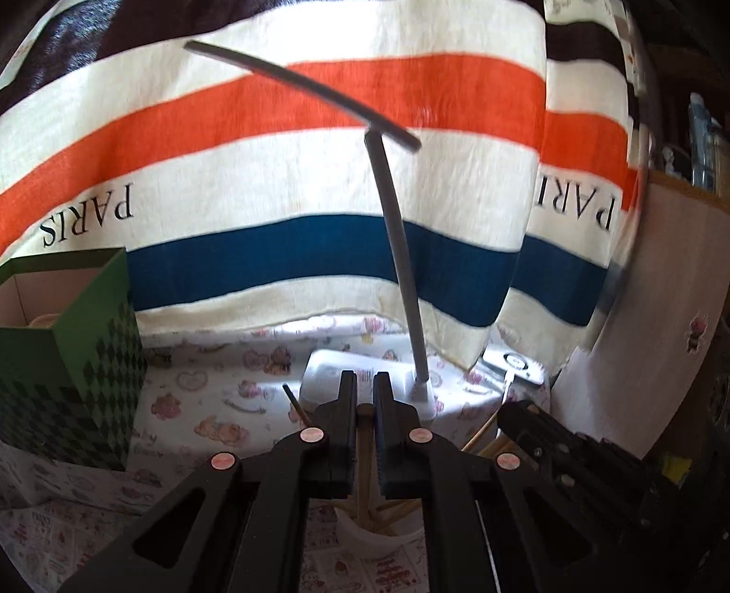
What's the range from the camera to the spot at pixel [515, 398]? Tell me briefly. Around 32.0 cm.
If you measured straight from the spot at pixel [258, 398] to the spot at pixel [274, 339] with a ruler, what would you get? Tell me briefly. Best guess: 6.7 cm.
The spot at pixel [449, 269] closer than 40 cm to the lens? (yes/no) Yes.
How far is the spot at pixel [258, 398] from me, looking through this camera? Answer in a sentence. That's 24.5 cm.
Determine the distance from the spot at pixel [282, 326] to the spot at pixel [449, 269]. Tell me briefly. Straight line: 17.9 cm.
Where along the depth axis is the spot at pixel [274, 339], counting from the camera? Answer in a sentence. It's about 28.9 cm away.
Depth to the spot at pixel [142, 444], please. Tell me briefly. 15.5 cm or so.
